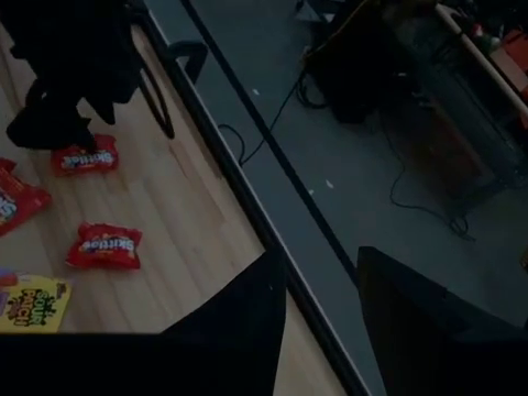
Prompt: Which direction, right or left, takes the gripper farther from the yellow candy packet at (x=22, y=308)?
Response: right

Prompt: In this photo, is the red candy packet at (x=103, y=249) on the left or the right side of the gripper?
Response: left

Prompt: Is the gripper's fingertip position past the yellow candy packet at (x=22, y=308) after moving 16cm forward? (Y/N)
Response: N

